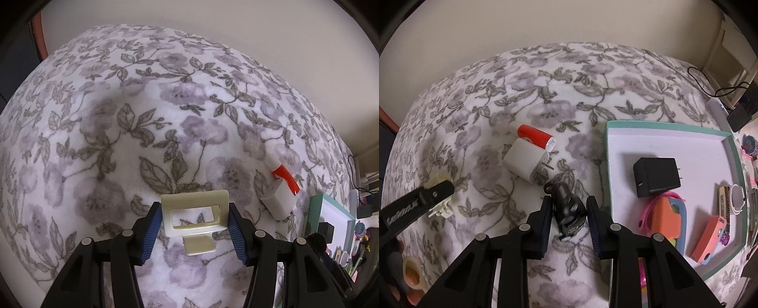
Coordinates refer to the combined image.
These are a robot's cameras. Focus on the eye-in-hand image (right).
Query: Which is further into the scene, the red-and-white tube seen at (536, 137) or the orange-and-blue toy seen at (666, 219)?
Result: the red-and-white tube
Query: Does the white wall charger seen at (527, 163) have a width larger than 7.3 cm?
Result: no
